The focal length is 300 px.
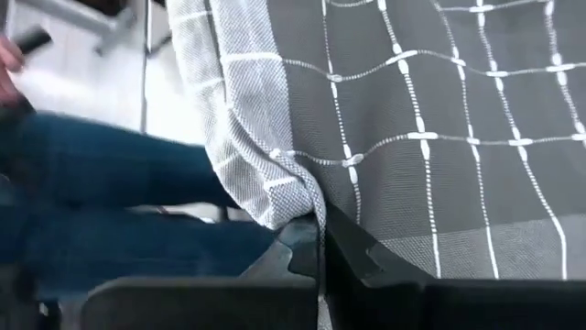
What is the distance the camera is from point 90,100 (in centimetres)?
221.3

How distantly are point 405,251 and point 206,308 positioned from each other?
0.119 metres

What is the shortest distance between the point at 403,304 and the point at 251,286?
0.085ft

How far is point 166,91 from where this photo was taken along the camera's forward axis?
1.819 m

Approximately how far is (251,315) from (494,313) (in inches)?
1.14

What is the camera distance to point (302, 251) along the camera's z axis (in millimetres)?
67

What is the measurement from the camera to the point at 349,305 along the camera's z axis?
69 mm

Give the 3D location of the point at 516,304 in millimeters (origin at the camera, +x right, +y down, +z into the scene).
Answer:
(27, 16, 35)

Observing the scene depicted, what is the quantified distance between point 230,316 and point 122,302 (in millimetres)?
13

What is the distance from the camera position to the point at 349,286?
0.212 feet

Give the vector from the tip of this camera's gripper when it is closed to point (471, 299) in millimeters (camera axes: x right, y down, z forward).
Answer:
(10, -3, -75)

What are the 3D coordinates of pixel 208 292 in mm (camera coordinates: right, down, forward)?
(-9, 15, 34)

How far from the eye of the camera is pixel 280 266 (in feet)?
0.198

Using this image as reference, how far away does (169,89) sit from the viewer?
5.903 ft

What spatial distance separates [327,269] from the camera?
8.1cm

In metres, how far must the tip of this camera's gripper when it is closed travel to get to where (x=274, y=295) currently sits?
0.076

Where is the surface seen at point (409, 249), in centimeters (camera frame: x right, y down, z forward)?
(5.4, 3.8, 13.4)

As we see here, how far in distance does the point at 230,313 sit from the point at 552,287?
0.124ft

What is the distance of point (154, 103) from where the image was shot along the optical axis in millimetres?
1886
